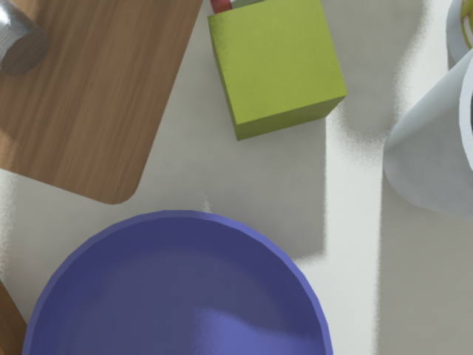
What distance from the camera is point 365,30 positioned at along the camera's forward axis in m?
0.230

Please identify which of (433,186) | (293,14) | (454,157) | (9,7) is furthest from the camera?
(9,7)

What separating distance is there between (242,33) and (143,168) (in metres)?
0.082

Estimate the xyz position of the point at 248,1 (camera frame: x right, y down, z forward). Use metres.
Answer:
(0.006, -0.085, 0.225)

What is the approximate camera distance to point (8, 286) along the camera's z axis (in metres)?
0.222

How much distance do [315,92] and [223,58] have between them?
0.039m

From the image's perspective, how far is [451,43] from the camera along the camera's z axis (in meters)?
0.226

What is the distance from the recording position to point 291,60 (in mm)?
183

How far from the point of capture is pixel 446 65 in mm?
228

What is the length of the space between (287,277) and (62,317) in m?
0.099

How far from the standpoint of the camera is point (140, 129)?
0.227m

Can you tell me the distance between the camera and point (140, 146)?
8.90 inches

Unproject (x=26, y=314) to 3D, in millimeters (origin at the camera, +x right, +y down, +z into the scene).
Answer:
(-100, 65, 221)

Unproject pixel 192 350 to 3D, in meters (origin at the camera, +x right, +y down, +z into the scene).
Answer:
(-0.020, 0.080, 0.216)

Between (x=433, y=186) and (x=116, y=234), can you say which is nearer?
(x=433, y=186)

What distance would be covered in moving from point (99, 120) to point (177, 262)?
7.9 cm

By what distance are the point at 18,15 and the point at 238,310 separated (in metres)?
0.168

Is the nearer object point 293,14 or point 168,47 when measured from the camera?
point 293,14

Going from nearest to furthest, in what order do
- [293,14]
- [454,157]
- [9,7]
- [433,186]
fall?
[454,157] → [433,186] → [293,14] → [9,7]

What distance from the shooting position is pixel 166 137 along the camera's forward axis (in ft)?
0.743

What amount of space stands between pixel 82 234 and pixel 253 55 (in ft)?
0.387

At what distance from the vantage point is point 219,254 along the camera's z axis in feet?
0.693

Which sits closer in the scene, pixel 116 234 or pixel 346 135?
pixel 116 234
